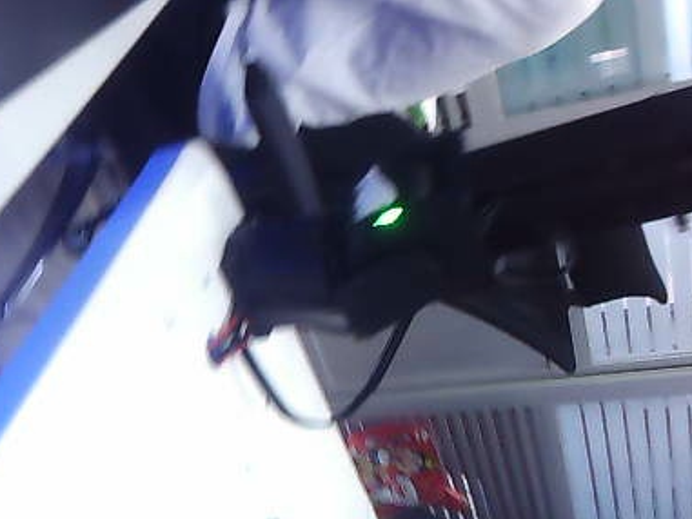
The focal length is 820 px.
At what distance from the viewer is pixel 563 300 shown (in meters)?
1.400

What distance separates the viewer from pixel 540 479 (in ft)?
8.643

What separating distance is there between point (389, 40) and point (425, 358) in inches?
63.36

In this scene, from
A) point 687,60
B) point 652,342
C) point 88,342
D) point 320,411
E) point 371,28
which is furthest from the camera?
point 652,342

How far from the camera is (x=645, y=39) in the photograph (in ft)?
6.105

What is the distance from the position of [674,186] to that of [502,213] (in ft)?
0.279

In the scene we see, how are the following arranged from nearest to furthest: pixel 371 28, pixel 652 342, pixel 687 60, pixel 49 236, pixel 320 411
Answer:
pixel 320 411
pixel 371 28
pixel 49 236
pixel 687 60
pixel 652 342

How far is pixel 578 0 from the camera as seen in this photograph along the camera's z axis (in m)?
0.924

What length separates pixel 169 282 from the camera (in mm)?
393

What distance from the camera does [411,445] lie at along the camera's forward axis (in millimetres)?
2678

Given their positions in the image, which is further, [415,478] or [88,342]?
[415,478]

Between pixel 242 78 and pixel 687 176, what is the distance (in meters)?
0.693

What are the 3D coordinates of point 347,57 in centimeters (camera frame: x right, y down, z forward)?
(0.1, -24.3, 100.5)

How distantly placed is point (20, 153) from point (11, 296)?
111.6 centimetres

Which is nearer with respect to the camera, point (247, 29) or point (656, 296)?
point (247, 29)

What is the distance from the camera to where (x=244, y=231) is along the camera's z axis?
1.507 feet

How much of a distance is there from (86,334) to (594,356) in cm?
216.5

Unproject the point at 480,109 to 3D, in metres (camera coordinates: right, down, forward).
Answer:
(0.321, -0.359, 2.033)

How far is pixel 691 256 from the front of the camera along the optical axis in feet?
6.982

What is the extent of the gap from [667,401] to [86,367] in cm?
230.8

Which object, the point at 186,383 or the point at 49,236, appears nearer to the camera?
the point at 186,383

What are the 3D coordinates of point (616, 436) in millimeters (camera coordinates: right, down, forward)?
(789, 521, 2477)

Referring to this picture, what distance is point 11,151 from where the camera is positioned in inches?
11.28
